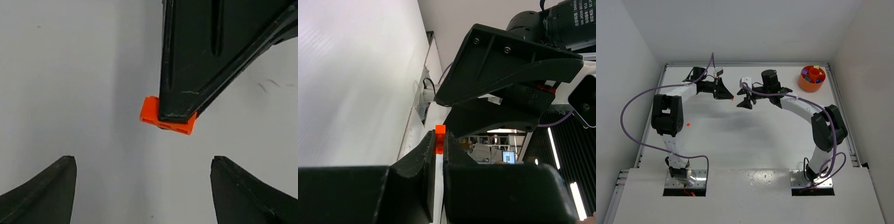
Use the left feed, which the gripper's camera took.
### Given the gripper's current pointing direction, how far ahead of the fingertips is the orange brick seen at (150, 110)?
0.019 m more.

